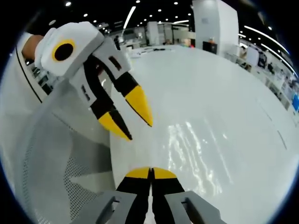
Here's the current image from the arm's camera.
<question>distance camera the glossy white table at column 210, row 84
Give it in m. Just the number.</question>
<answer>0.322</answer>
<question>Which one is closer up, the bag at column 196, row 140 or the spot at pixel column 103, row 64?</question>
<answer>spot at pixel column 103, row 64</answer>
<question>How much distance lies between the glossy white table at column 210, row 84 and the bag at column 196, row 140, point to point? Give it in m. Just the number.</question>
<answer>0.272</answer>
